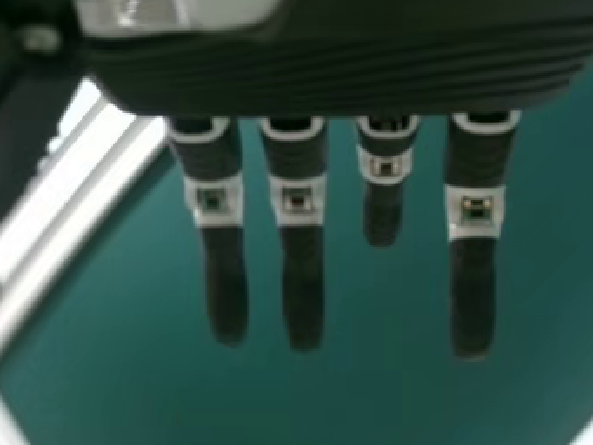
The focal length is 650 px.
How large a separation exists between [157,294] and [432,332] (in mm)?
270

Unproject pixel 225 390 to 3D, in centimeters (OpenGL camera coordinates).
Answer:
(-6.4, -14.8, -56.1)

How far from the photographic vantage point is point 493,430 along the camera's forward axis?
46.8 centimetres

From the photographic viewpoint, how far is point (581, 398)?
45.0 cm

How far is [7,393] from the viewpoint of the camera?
662 millimetres

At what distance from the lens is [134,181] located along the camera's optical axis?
67.6cm

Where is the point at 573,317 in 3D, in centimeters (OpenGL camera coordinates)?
(21.4, -7.2, -47.2)

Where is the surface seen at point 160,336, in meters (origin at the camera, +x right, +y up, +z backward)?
(-0.131, -0.107, -0.607)

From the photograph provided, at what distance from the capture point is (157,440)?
0.570 m

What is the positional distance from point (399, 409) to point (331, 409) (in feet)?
0.189

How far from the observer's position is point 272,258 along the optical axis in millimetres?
584

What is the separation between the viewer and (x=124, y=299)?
63.8cm

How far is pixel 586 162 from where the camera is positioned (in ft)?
1.635

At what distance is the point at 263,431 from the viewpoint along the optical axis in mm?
534
